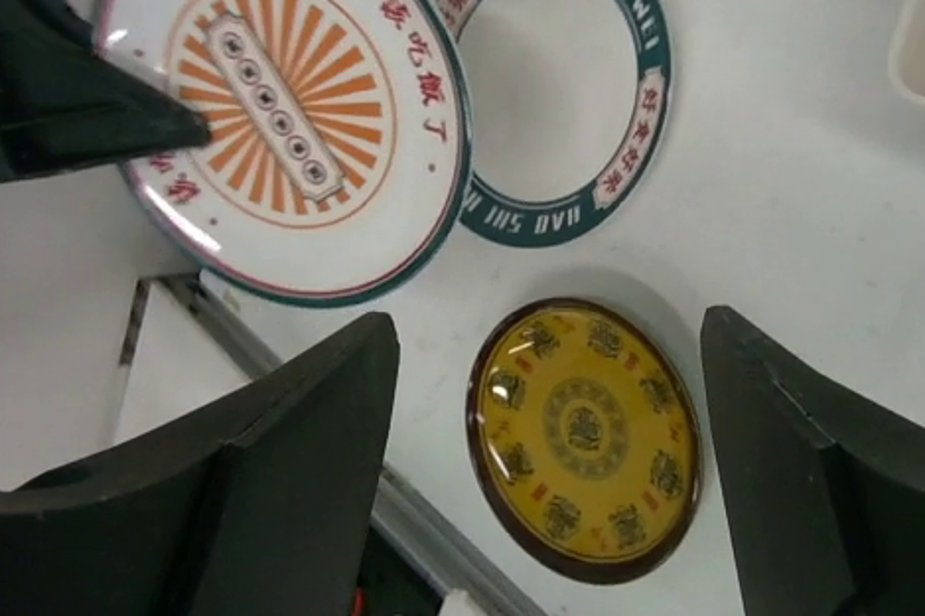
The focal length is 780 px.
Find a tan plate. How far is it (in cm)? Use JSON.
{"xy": [582, 429], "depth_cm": 41.4}
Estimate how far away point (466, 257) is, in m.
0.474
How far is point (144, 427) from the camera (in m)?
0.696
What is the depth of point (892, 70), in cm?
19.9
